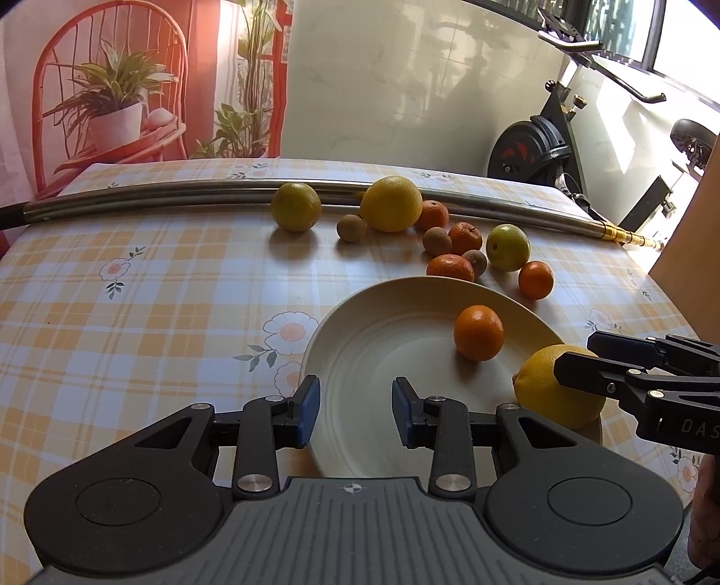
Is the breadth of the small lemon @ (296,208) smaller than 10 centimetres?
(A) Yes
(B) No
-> (A) Yes
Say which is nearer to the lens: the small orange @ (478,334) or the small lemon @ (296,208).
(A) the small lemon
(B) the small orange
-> (B) the small orange
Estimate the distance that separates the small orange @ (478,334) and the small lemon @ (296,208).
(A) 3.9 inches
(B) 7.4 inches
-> (B) 7.4 inches
